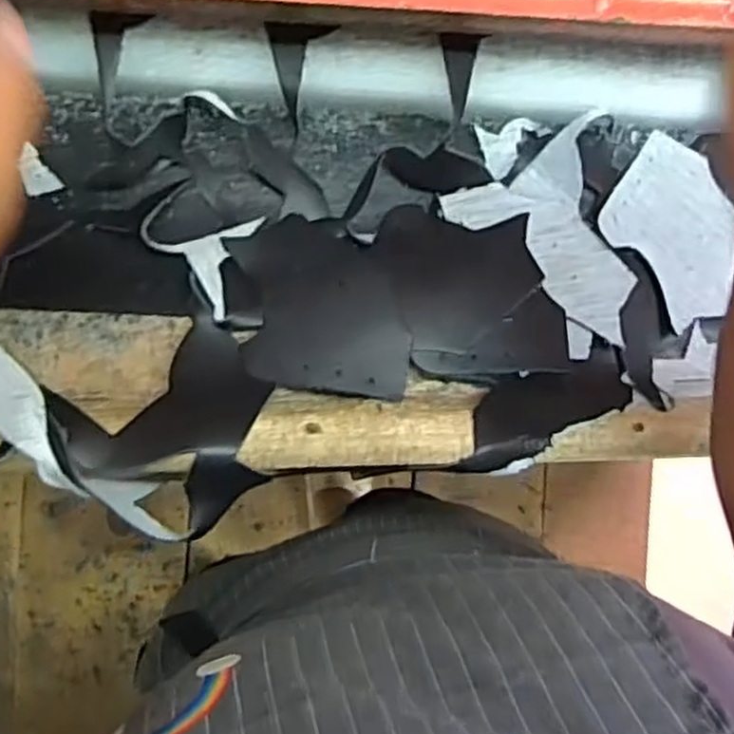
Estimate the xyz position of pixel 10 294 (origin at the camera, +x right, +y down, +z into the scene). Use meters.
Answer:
(-0.213, -0.043, 0.461)

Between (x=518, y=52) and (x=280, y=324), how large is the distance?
232 millimetres

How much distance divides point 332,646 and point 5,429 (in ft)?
0.767

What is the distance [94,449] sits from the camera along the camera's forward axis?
1.391ft

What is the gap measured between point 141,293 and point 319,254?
11.3 cm

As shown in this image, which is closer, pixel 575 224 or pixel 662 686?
pixel 662 686

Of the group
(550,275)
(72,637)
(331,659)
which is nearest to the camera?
(331,659)

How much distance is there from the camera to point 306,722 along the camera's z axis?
0.246m

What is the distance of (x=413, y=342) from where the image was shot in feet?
1.539

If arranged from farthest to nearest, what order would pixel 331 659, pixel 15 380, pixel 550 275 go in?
pixel 550 275 → pixel 15 380 → pixel 331 659

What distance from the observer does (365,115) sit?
1.668ft

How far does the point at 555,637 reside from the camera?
0.274 meters

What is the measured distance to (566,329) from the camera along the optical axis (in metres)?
0.482

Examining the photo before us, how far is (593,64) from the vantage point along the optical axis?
1.622 ft

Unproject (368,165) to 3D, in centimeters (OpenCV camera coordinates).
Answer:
(0.1, -13.3, 50.7)

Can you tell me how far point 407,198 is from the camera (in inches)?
19.92

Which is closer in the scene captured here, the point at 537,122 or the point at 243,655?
the point at 243,655

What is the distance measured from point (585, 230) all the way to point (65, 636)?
112.9 centimetres

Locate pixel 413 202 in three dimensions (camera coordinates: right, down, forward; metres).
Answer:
(0.031, -0.109, 0.506)

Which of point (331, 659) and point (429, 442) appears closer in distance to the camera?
point (331, 659)

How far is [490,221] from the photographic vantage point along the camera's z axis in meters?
0.503

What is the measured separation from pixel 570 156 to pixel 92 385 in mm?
339

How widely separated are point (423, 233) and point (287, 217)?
0.290 feet
